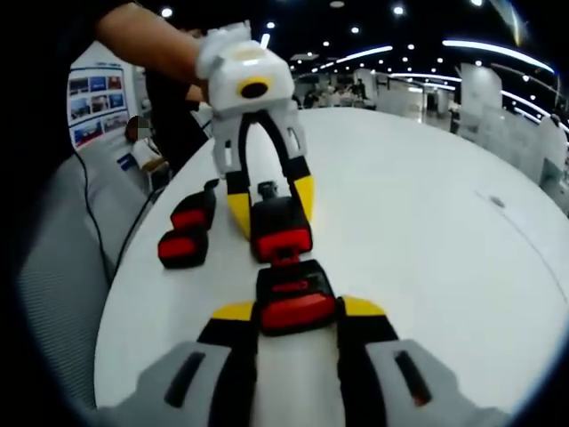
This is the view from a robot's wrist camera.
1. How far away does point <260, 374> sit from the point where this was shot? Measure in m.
Point <260, 374> sits about 0.087 m away.
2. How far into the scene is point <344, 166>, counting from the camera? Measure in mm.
About 324 mm.
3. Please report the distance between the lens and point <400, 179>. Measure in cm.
About 27.0 cm.
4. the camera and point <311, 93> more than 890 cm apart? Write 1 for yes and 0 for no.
0
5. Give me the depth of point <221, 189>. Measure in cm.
It's about 29.9 cm away.
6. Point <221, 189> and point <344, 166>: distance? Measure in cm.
Around 22.0 cm, point to point.
